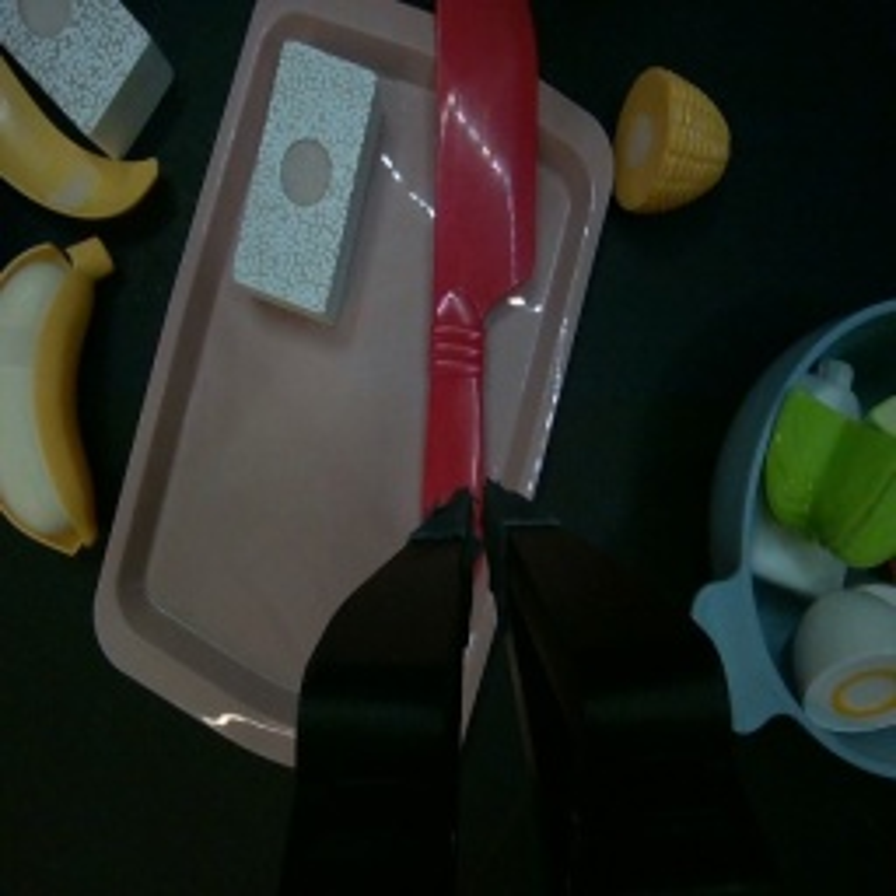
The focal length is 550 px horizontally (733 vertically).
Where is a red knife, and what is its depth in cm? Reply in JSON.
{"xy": [467, 211], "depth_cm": 21.3}
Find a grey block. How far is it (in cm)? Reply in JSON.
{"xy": [323, 169], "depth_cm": 20.1}
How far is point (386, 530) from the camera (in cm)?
22.2
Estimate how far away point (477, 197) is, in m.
0.21
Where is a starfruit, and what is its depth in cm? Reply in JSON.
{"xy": [813, 456], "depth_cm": 17.3}
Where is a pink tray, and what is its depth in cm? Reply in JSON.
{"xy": [211, 526], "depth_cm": 21.9}
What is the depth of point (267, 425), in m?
0.22
